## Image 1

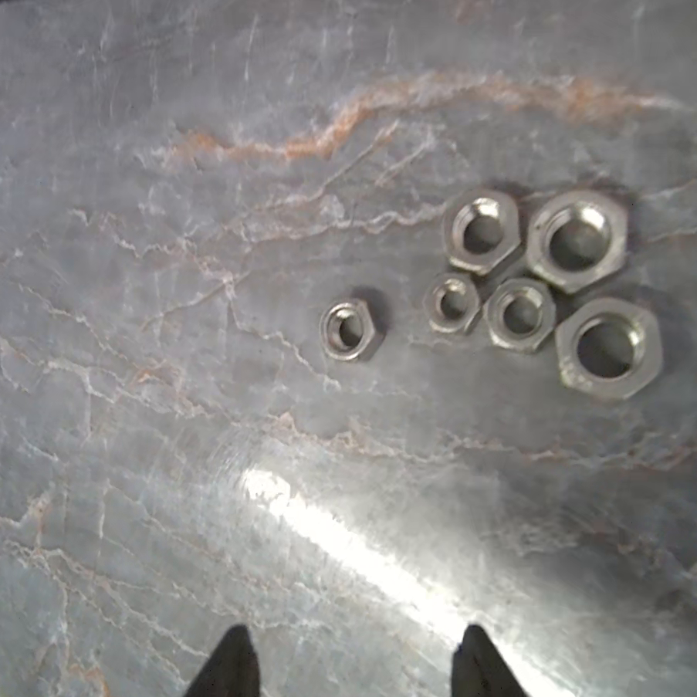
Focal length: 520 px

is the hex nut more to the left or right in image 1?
right

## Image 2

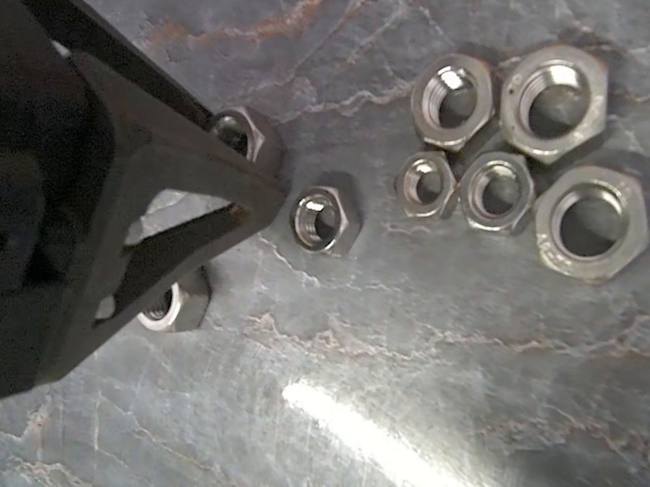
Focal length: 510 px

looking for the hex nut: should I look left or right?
right

